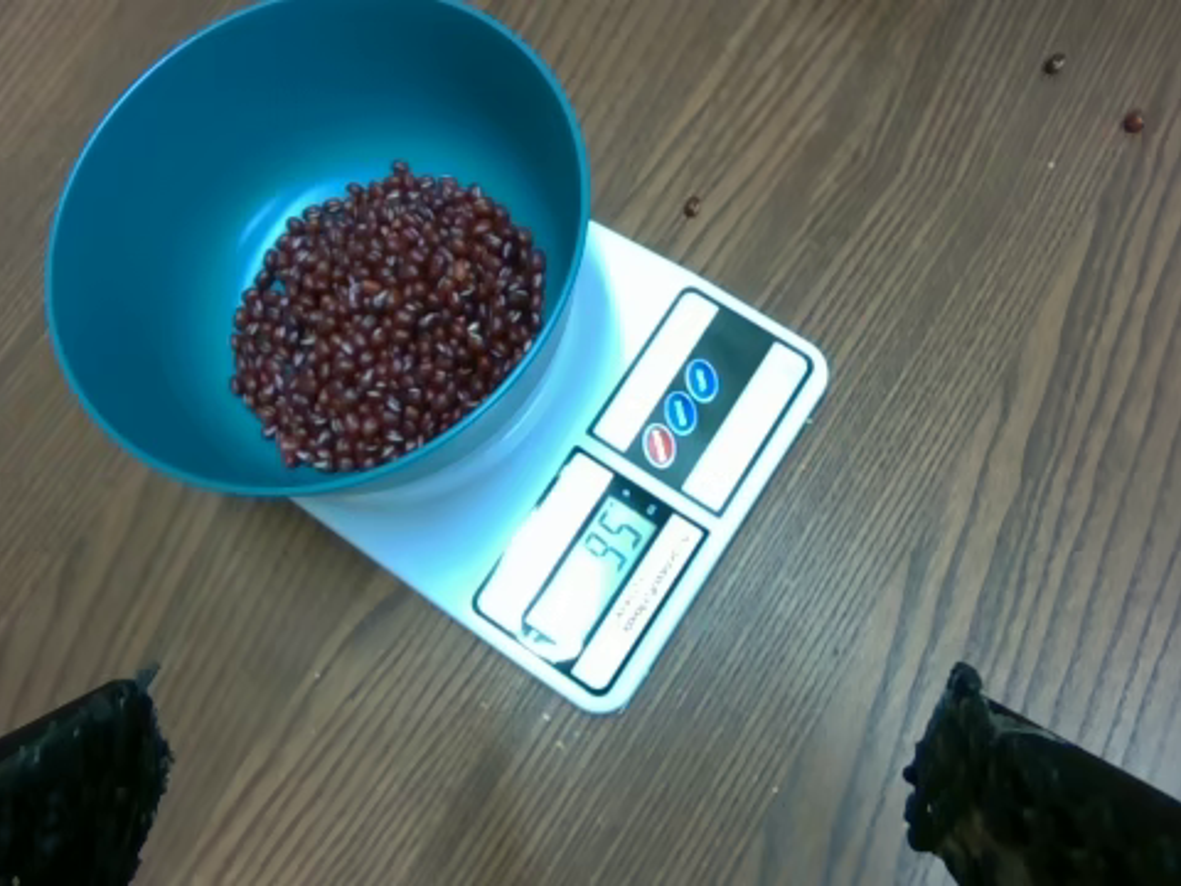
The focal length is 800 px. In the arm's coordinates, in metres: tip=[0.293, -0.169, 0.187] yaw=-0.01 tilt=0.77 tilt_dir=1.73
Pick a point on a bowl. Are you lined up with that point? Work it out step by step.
Bowl: pixel (318, 114)
Spot straight below the gripper: (641, 708)
Error right in the image ≈ -0.108 m
Error up in the image ≈ 0.204 m
Image right, in the arm's axes = (cos(yaw), sin(yaw)) = (cos(-0.01), sin(-0.01)) = (1.000, -0.010)
Image up, in the arm's axes = (-sin(yaw), cos(yaw)) = (0.010, 1.000)
Move = error right · image right + error up · image up = -0.108 · (1.000, -0.010) + 0.204 · (0.010, 1.000) = (-0.106, 0.205) m
Goal = tip + move = (0.293, -0.169) + (-0.106, 0.205) = (0.187, 0.036) m
Distance to move = √((-0.106)² + 0.205²) = 0.231 m
Lined up (within 0.02 m)? 0.231 ≥ 0.02, so no
